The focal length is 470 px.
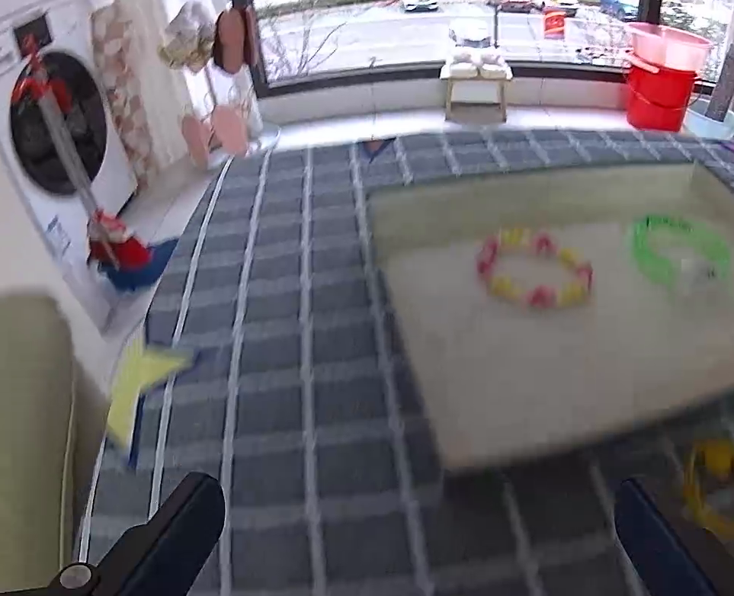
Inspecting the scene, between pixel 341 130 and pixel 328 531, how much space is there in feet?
6.105

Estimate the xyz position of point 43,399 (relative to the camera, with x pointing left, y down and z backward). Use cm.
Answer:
(34.3, 9.5, -40.0)

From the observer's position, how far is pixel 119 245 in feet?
3.814

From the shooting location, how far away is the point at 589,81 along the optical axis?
178.7 cm

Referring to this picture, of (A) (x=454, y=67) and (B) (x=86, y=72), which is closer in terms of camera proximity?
(B) (x=86, y=72)

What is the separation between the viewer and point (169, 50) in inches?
58.80

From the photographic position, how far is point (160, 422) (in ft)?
0.800

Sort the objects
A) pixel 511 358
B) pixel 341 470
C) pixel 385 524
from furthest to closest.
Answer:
pixel 511 358
pixel 341 470
pixel 385 524

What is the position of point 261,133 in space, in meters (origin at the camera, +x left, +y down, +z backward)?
(0.470, -0.723, -1.950)

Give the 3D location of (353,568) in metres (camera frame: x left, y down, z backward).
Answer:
(0.008, 0.112, -0.174)

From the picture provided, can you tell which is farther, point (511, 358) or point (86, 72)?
point (86, 72)

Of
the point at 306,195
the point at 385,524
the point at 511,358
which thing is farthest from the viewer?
the point at 306,195

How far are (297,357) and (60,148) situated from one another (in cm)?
108.3

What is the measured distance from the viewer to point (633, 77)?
1599 mm

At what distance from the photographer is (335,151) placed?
0.451 m

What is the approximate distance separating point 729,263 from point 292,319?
1.037ft

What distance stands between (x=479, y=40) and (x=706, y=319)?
1.962 metres

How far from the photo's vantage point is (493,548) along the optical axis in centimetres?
17.1

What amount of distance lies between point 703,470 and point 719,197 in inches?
9.97

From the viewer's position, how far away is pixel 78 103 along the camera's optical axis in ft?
4.279

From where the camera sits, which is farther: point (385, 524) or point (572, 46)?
point (572, 46)

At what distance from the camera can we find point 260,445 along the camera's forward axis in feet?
0.739

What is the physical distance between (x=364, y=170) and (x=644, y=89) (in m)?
1.782
